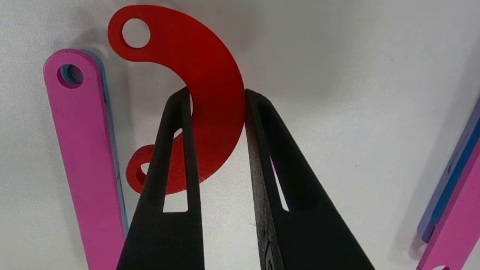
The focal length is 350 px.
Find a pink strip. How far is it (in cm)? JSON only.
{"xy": [78, 106], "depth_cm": 13.3}
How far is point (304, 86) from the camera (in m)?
0.14
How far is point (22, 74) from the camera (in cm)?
13.9
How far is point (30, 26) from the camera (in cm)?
13.0
